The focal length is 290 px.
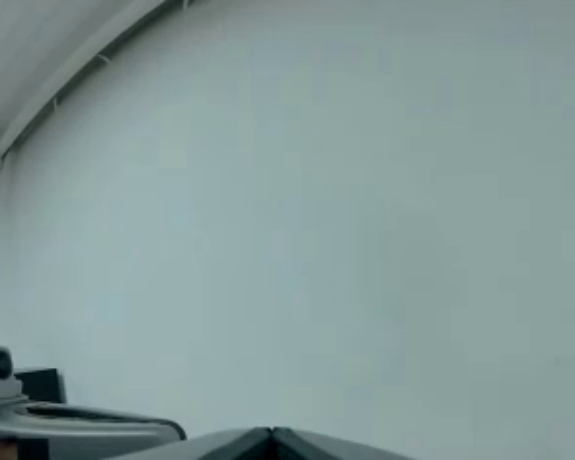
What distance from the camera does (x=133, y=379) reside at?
0.969 meters

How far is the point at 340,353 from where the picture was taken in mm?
727

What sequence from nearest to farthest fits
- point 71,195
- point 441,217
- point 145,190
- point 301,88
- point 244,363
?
point 441,217 → point 244,363 → point 301,88 → point 145,190 → point 71,195

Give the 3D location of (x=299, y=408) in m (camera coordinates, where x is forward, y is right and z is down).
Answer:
(0.728, 0.037, 0.501)

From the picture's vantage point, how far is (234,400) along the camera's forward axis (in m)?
0.802

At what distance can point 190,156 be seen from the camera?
1.066m

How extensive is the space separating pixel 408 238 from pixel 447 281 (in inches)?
5.75

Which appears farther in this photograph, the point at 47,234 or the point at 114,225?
the point at 47,234

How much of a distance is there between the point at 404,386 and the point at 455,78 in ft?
2.843

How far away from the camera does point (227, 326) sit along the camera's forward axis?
86.8 centimetres

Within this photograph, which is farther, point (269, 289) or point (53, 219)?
point (53, 219)

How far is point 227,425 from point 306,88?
3.689 feet

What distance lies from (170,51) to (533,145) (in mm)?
1456

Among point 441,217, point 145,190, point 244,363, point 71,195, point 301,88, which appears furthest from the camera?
point 71,195

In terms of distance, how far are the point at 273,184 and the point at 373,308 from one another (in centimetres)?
47.2

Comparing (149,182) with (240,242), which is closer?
(240,242)

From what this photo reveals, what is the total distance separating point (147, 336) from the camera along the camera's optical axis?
0.980 m

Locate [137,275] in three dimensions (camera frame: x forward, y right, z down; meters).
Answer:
(1.053, -0.586, 0.164)

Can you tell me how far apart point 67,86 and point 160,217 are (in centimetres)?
137.9

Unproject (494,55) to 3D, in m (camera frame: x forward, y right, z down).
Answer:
(0.737, 0.605, -0.541)

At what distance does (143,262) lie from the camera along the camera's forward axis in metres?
1.054

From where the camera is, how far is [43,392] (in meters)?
1.067

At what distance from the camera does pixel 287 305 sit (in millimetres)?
812
